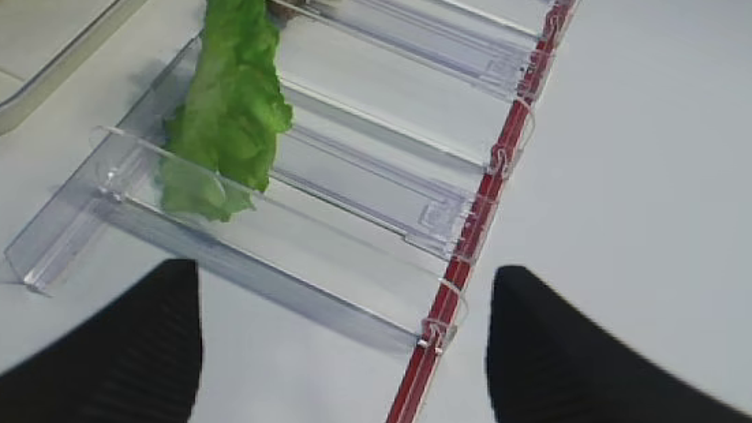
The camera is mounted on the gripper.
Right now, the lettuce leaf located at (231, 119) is 16.9 centimeters from the gripper tips.
